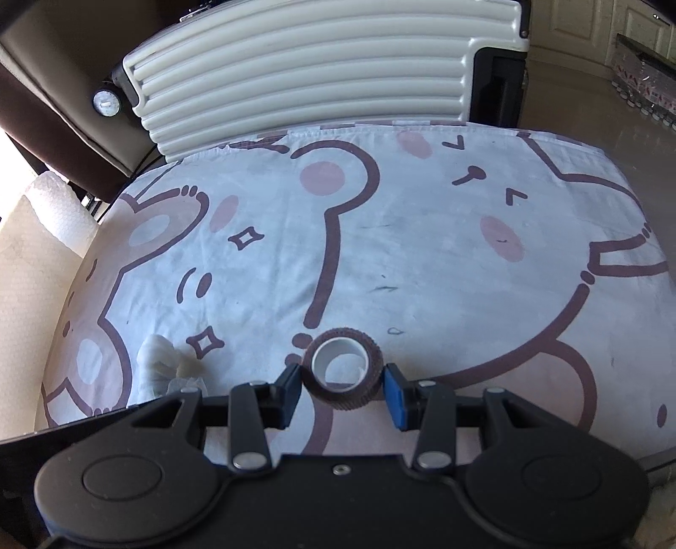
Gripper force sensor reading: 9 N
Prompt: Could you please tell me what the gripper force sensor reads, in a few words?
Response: It reads 9 N.

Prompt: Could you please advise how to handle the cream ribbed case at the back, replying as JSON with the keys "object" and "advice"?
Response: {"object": "cream ribbed case", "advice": "Move it slowly and keep it steady, taking care not to scratch or dent its ribbed shell."}

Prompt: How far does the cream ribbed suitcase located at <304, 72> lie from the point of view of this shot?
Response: 22.8 cm.

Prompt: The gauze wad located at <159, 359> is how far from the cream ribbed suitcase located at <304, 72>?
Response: 31.7 cm.

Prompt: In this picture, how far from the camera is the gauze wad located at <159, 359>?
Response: 17.4 cm.

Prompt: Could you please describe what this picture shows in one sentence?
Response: A black gripper with blue-tipped fingers is at a brown roll with a white core, above a surface covered with a cartoon-print cloth, with a crumpled white item to the left and a cream ribbed suitcase behind.

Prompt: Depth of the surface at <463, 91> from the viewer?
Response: 22.7 cm.

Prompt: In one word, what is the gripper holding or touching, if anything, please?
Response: Roll

